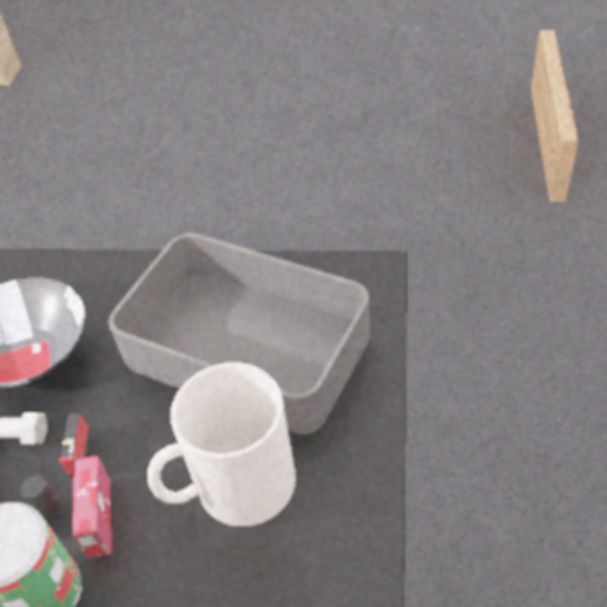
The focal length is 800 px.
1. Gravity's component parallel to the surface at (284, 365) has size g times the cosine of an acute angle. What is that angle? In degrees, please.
90
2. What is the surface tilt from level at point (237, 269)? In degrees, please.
90
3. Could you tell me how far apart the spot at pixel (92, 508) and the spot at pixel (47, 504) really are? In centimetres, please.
6.2
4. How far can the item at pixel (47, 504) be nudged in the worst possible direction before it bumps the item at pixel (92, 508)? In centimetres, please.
2.8
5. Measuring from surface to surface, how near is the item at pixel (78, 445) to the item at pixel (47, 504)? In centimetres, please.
2.4
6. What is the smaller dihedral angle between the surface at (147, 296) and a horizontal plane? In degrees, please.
90
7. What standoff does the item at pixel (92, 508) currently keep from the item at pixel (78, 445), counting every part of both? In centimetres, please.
0.9
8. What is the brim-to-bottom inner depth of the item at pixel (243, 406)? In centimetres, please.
12.1
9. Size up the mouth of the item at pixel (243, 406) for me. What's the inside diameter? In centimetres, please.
9.2
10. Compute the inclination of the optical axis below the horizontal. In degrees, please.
49
